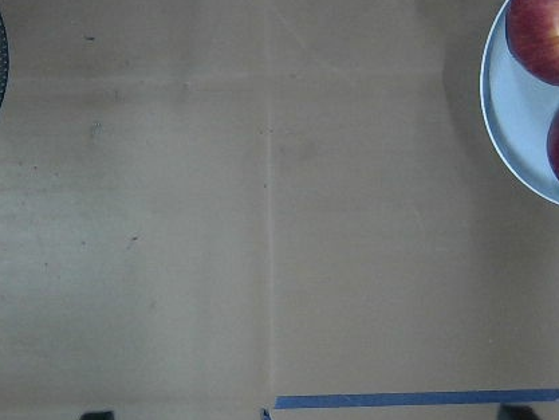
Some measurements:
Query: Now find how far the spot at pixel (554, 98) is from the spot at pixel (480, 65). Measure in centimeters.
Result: 5.4 centimeters
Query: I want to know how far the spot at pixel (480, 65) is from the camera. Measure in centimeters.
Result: 43.3 centimeters
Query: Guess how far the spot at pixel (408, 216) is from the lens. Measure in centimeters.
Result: 44.9 centimeters
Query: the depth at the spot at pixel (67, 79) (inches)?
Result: 16.5 inches
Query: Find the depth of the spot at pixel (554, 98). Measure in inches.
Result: 16.9 inches
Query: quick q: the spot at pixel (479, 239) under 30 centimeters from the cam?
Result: no
